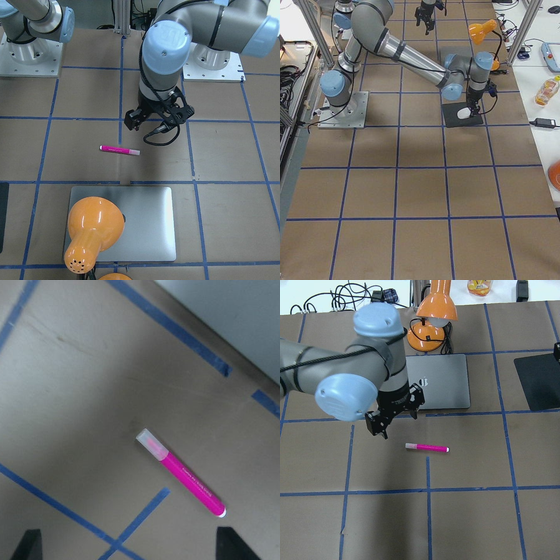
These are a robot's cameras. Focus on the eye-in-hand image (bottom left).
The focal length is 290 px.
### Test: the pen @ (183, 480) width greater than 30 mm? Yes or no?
no

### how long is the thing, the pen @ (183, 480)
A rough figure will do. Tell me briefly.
137 mm end to end.

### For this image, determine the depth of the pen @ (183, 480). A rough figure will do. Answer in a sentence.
That's 318 mm.

